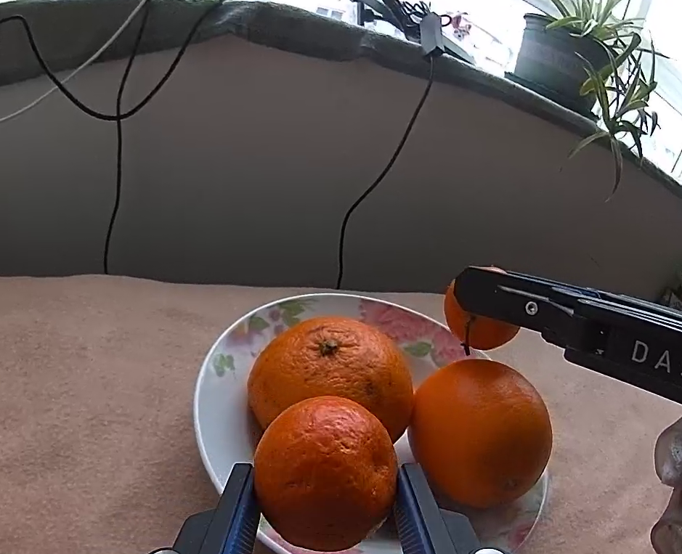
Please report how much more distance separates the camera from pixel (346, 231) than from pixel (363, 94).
72 millimeters
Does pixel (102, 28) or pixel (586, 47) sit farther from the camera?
pixel (586, 47)
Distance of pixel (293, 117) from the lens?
387 millimeters
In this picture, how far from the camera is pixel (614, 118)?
375 millimeters
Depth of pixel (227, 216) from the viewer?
418 millimeters
